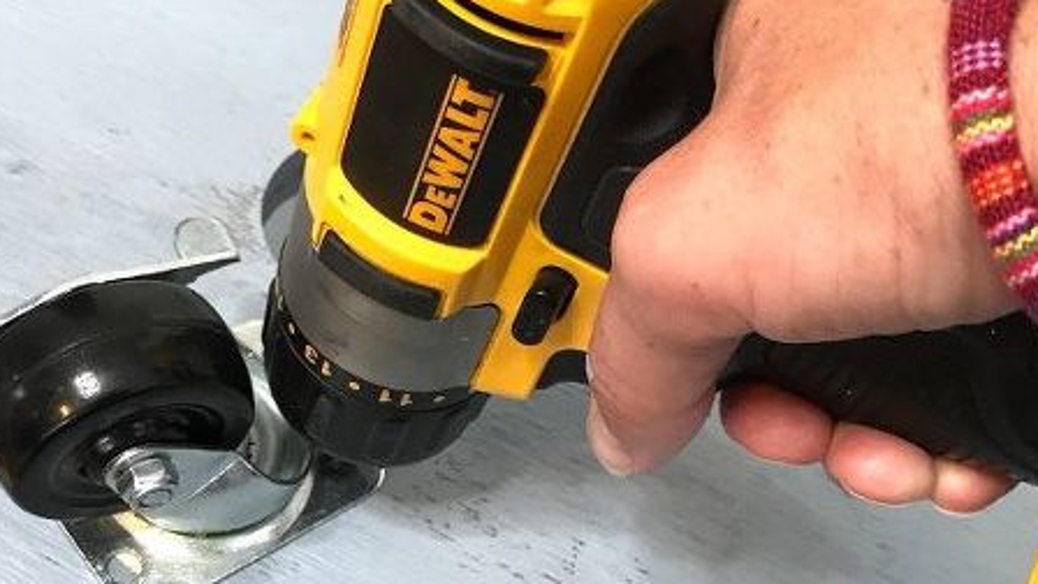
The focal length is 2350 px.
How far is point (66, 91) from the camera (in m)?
0.567
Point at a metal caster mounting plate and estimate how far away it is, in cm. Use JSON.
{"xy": [205, 555], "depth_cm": 52.8}
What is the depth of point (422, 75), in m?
0.437
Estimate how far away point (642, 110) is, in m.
0.455
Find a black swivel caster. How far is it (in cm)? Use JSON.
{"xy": [105, 392], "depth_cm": 46.7}
